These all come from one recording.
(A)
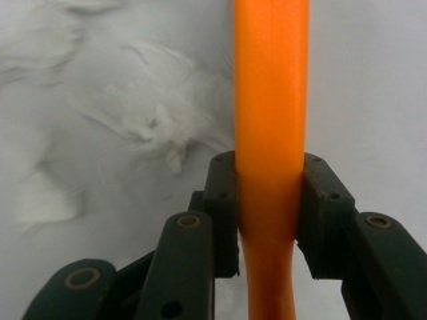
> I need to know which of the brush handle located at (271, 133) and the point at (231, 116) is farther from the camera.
Of the two, the brush handle located at (271, 133) and the point at (231, 116), the farther is the point at (231, 116).
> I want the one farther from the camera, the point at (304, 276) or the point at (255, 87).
In this photo, of the point at (304, 276) and the point at (255, 87), the more distant one is the point at (304, 276).
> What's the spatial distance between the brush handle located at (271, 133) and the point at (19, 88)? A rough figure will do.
A string stretched from the brush handle located at (271, 133) to the point at (19, 88) would measure 144 mm.
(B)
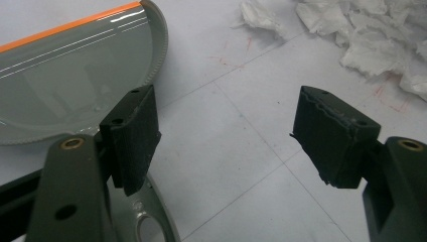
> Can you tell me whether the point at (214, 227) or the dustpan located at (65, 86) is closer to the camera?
The nearer to the camera, of the point at (214, 227) and the dustpan located at (65, 86), is the point at (214, 227).
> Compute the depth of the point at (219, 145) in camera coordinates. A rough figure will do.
The distance from the camera to the point at (219, 145) comes out to 170 mm.
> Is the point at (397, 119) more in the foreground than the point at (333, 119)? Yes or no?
no
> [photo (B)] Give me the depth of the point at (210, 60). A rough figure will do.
Measured from the camera, the point at (210, 60) is 212 mm away.
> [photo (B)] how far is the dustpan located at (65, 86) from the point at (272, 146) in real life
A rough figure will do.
The vector from the point at (272, 146) to the dustpan located at (65, 86) has a length of 184 mm.
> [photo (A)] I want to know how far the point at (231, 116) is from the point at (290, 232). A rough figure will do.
Going straight from the point at (231, 116) to the point at (290, 232) covers 80 mm.
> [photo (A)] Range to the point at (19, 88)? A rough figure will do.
The photo places the point at (19, 88) at a depth of 161 mm.
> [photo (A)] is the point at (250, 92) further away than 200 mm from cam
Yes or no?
no
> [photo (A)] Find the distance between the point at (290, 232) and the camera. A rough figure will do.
From where the picture was taken, the point at (290, 232) is about 91 mm away.
